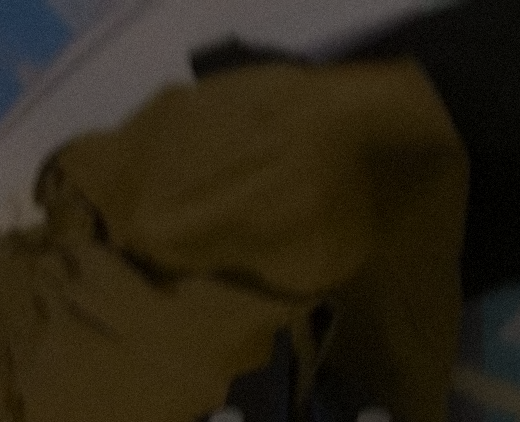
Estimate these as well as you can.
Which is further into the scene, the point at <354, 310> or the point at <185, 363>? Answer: the point at <185, 363>
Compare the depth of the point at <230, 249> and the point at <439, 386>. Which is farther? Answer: the point at <230, 249>
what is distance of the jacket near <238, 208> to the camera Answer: about 0.173 m
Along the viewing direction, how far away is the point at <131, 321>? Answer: about 0.189 m
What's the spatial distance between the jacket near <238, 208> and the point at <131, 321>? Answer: about 0.079 m
